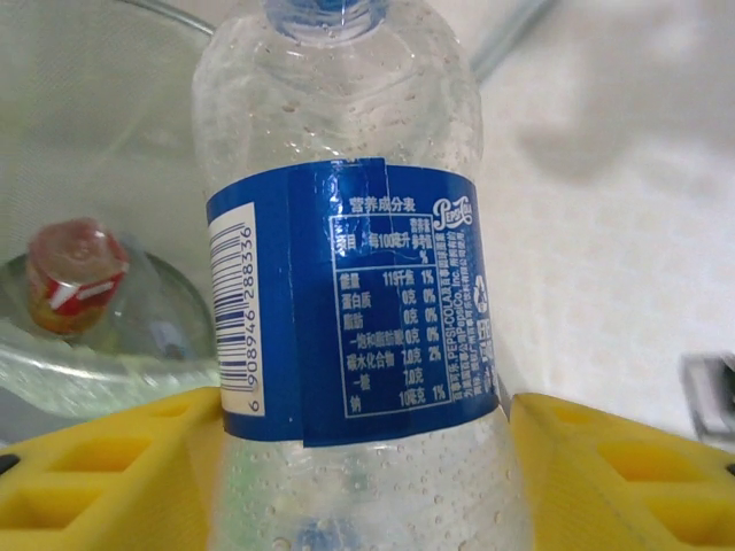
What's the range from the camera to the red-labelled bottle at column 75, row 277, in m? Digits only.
0.327
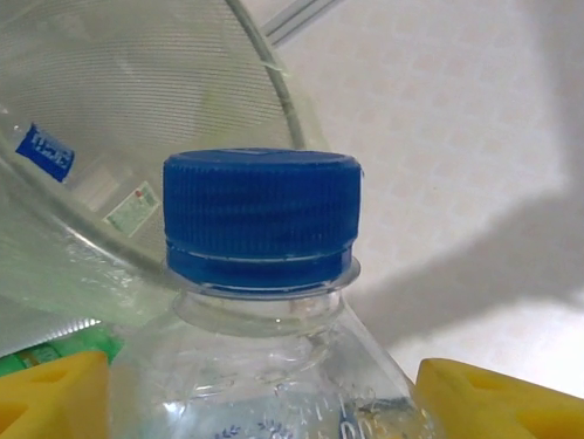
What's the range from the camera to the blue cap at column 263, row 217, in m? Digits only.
0.077
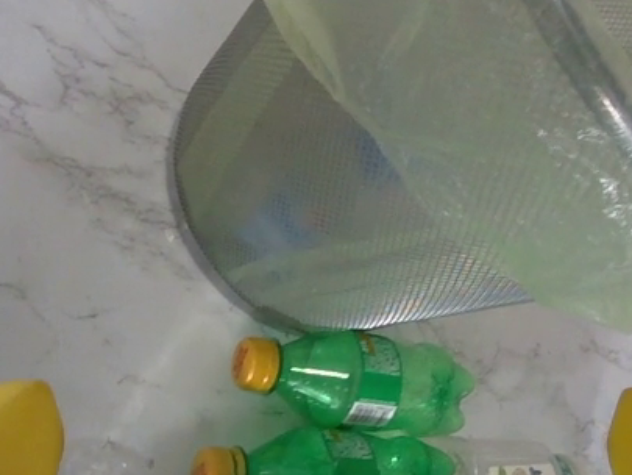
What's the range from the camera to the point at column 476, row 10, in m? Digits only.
0.158
